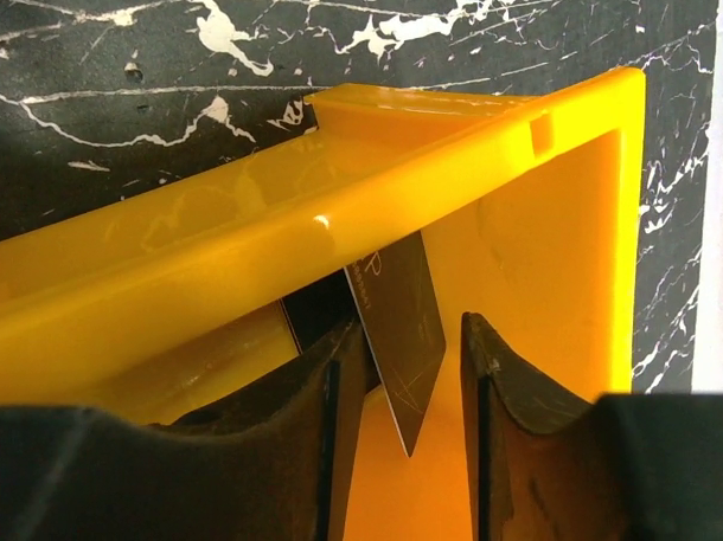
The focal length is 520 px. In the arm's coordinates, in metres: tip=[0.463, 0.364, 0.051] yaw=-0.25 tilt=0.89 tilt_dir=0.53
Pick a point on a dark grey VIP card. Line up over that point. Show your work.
Dark grey VIP card: pixel (390, 275)
Going straight down, the gripper lands at: (391, 314)
Gap right in the picture ≈ 0.002 m
Gap up in the picture ≈ 0.011 m
Picture right, in the arm's axes = (cos(yaw), sin(yaw)) = (cos(-0.25), sin(-0.25)) = (0.969, -0.247)
Picture up, in the arm's axes = (-sin(yaw), cos(yaw)) = (0.247, 0.969)
Move = gap right × picture right + gap up × picture up = 0.002 × (0.969, -0.247) + 0.011 × (0.247, 0.969) = (0.005, 0.010) m
Goal = tip + move = (0.463, 0.364) + (0.005, 0.010) = (0.468, 0.374) m
Length of the move = √(0.005² + 0.010²) = 0.011 m
Lined up before the move (within 0.02 m)? 0.011 < 0.02, so yes
